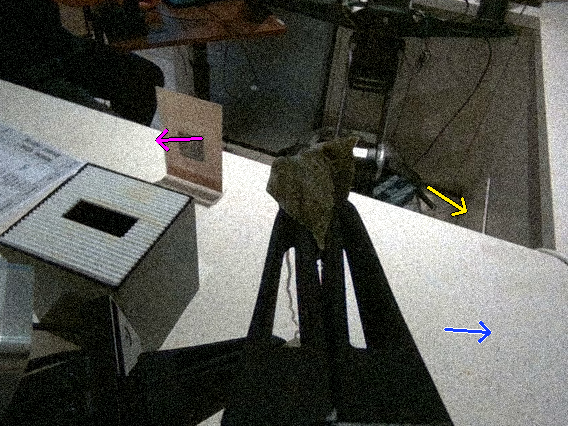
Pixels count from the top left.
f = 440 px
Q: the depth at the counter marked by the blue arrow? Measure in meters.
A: 0.53 meters
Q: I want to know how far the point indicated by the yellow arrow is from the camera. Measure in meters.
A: 1.58 meters
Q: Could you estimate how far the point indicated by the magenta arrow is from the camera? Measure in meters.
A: 0.78 meters
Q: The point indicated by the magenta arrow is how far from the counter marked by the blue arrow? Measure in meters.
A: 0.60 meters
